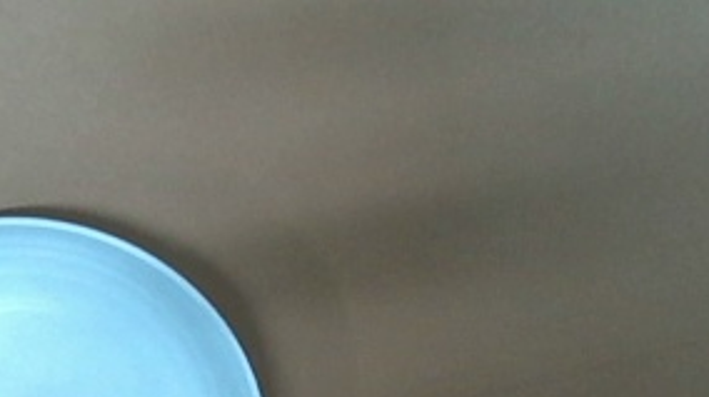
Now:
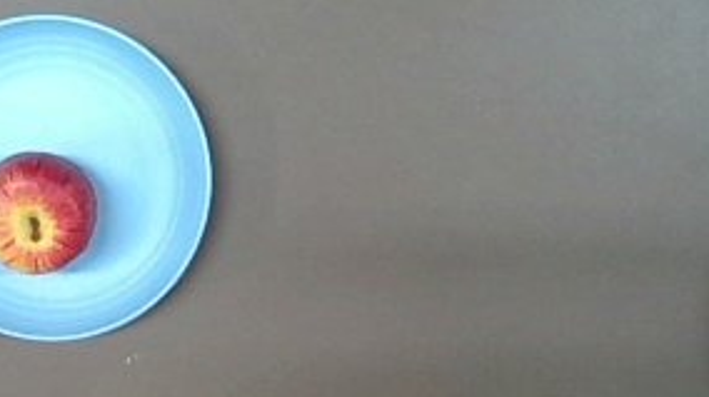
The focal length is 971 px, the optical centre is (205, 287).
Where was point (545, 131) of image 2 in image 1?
out of view
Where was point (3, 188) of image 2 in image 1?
out of view
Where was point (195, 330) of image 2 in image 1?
out of view
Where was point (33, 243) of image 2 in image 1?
out of view
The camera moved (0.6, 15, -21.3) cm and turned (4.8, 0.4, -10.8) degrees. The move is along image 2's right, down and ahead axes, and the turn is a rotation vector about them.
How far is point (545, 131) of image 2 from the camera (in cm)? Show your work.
In image 1: out of view, so can't triangulate
Depth: about 61.3 cm
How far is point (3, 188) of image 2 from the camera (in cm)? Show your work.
In image 1: out of view, so can't triangulate
Depth: about 55.3 cm
